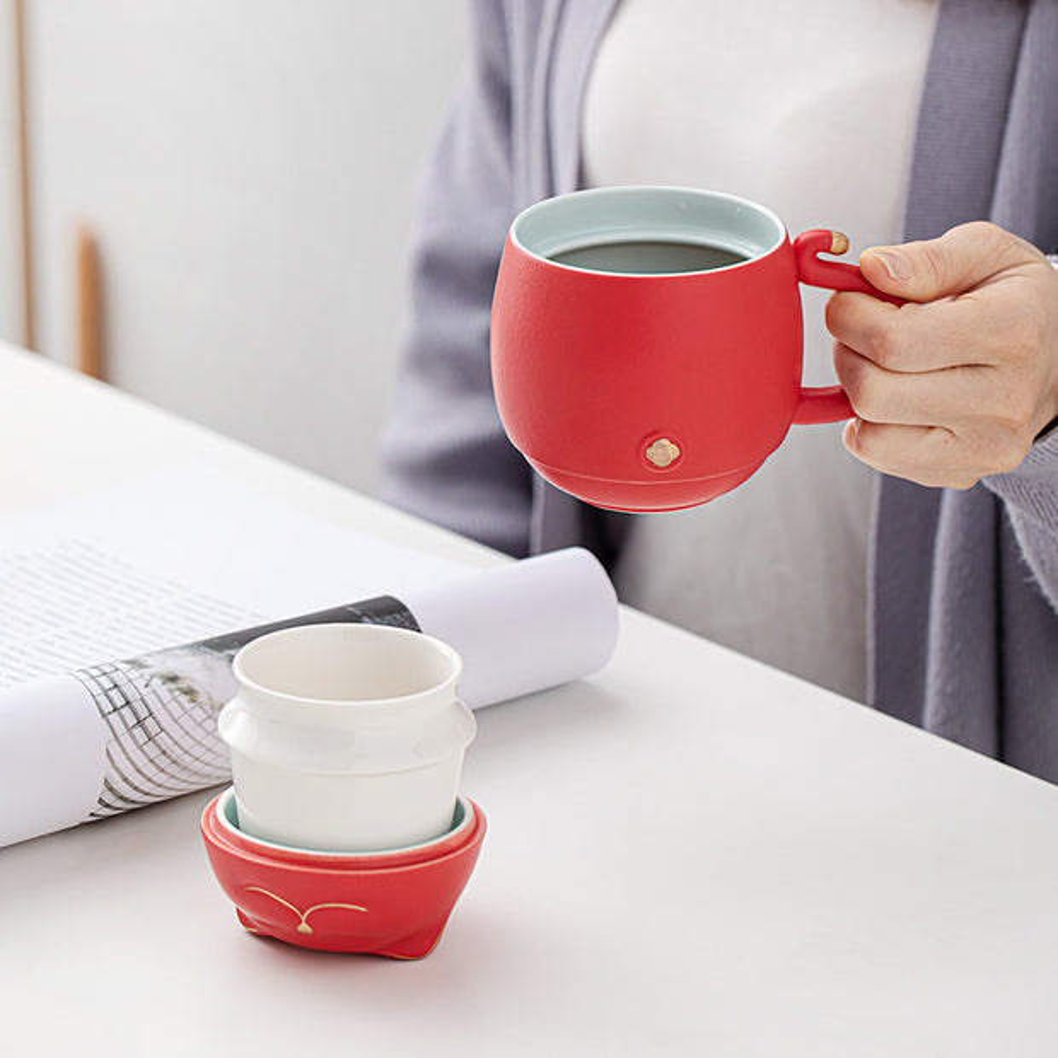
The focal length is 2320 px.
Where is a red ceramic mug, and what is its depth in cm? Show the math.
Pixel: (656, 342)
Opposite edges: (495, 393), (864, 280)
Size in the image = √((864 - 495)² + (393 - 280)²) = 386 px
Physical size ≈ 12.3 cm
Distance from the camera = focal length × physical size / size in the image = 2320 × 12.3 / 386 = 73.9 cm
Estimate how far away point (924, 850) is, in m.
0.790
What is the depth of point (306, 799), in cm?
68.6
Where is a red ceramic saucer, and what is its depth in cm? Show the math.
Pixel: (345, 884)
Opposite edges: (215, 874), (461, 891)
Size in the image = √((461 - 215)² + (891 - 874)²) = 247 px
Physical size ≈ 7.4 cm
Distance from the camera = focal length × physical size / size in the image = 2320 × 7.4 / 247 = 69.5 cm
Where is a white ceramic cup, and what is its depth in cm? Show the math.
Pixel: (345, 738)
Opposite edges: (222, 738), (475, 731)
Size in the image = √((475 - 222)² + (738 - 731)²) = 253 px
Physical size ≈ 7.5 cm
Distance from the camera = focal length × physical size / size in the image = 2320 × 7.5 / 253 = 68.8 cm
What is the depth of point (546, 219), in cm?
76.0
